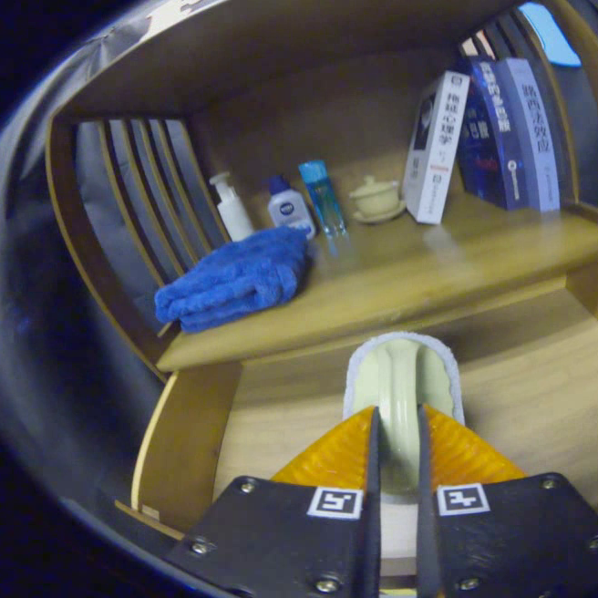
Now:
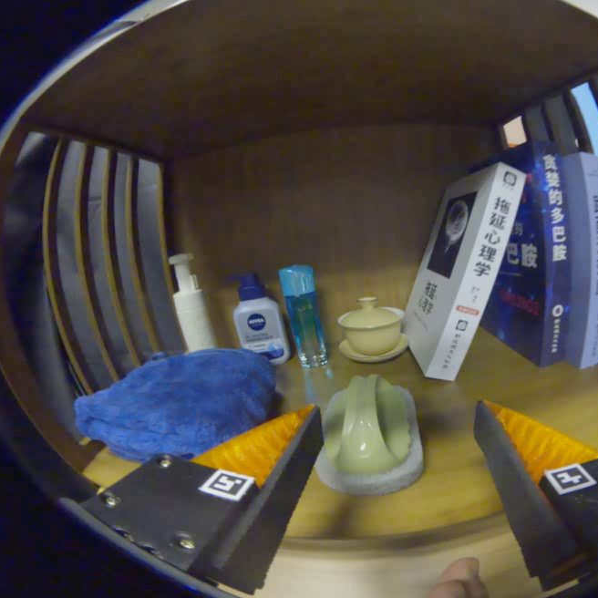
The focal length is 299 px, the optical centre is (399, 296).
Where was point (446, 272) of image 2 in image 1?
[422, 147]
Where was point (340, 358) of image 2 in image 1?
[355, 224]
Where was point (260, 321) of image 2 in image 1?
[289, 207]
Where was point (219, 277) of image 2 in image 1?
[250, 187]
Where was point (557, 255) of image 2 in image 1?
[503, 127]
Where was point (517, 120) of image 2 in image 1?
[469, 37]
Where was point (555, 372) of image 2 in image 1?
[520, 213]
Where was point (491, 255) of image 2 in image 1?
[450, 130]
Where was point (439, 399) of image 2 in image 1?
[429, 237]
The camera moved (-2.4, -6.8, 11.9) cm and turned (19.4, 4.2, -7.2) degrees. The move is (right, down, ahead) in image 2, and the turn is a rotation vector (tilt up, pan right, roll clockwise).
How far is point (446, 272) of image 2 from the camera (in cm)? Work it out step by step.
Match in image 1: (422, 147)
Lens distortion: too large to triangulate
Depth ~ 31.3 cm
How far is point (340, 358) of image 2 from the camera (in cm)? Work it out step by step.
Match in image 1: (355, 224)
Lens distortion: too large to triangulate
Depth ~ 36.8 cm
